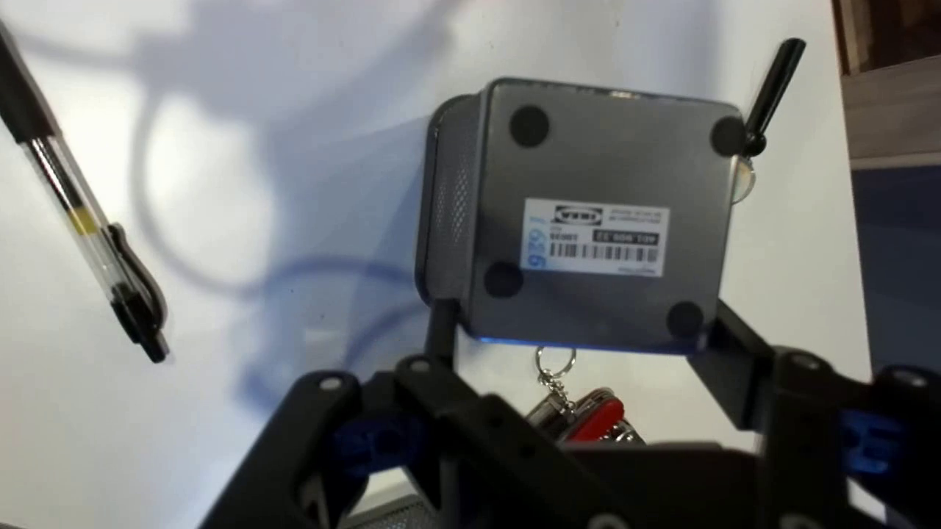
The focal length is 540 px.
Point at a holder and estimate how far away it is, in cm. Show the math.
Position in the image: (603, 164)
Endpoints: (562, 347), (591, 87)
Apparent span = √((591 − 562)² + (347 − 87)²) = 262 px
True span ≈ 6.7 cm
Distance = focal length × true span ÷ apparent span = 540 × 6.7 ÷ 262 = 13.8 cm
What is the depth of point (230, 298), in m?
0.223
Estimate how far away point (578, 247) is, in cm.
13.7
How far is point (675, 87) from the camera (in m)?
0.283
